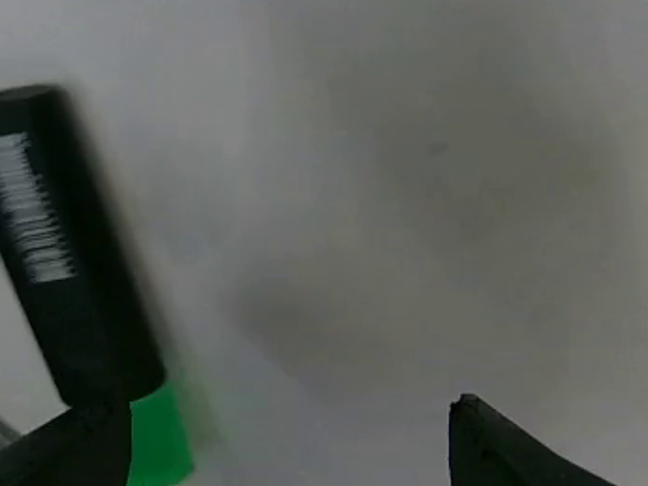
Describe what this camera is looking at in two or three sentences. The camera looks at a plain, pale surface that is mostly empty, with soft shadows across it. A long object with some print on it lies at the left, with a brightly coloured piece at its lower end. The tips of two gripper fingers show along the bottom edge.
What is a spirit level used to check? Whether a surface is level or upright
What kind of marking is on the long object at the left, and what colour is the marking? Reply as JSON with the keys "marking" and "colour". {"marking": "a blurry band of print or short lines", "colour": "white"}
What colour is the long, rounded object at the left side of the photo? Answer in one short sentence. The long object is black.
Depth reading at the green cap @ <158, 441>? 188 mm or so.
